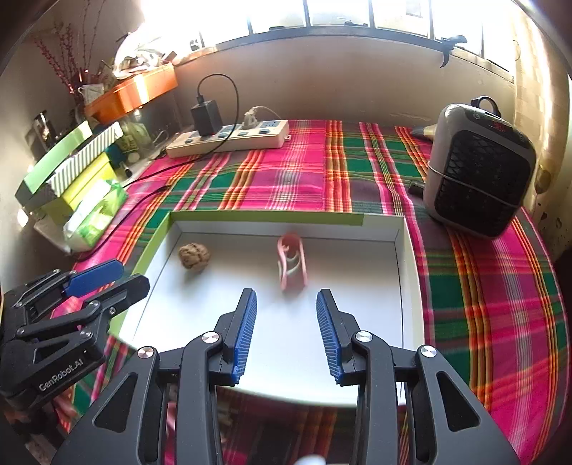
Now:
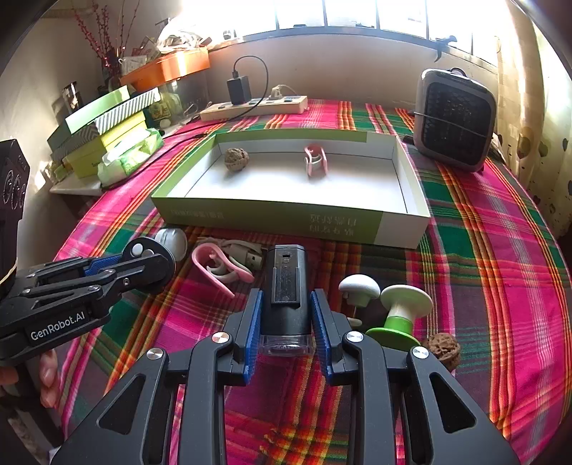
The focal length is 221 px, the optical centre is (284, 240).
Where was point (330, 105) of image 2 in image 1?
[317, 130]
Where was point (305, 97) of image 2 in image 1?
[285, 123]
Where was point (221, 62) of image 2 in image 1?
[189, 79]
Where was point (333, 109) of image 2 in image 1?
[320, 137]
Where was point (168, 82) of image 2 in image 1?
[129, 112]
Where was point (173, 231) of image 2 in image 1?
hidden
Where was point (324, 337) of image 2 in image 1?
on the gripper
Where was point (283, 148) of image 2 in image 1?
[252, 231]
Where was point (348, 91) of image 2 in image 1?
[337, 104]
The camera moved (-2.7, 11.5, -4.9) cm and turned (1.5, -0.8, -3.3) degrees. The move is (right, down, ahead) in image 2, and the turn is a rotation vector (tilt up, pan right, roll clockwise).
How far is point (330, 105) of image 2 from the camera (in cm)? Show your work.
Match in image 1: (317, 130)
Lens distortion: too large to triangulate
Estimated depth ≈ 44.0 cm
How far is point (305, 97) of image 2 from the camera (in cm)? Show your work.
Match in image 1: (285, 123)
Lens distortion: too large to triangulate
Estimated depth ≈ 41.4 cm
